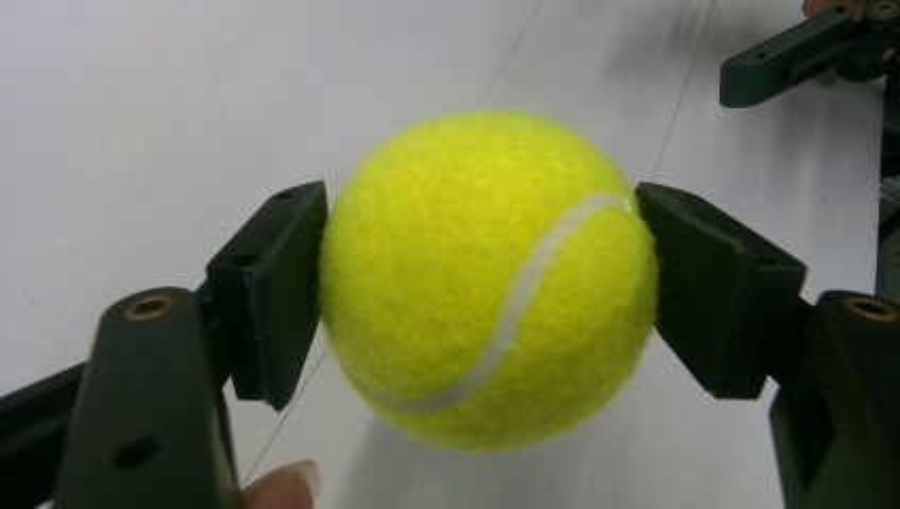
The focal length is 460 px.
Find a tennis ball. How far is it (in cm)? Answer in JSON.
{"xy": [489, 268], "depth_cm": 7.5}
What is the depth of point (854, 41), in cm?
16.6
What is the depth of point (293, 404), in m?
0.159
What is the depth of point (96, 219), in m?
0.179
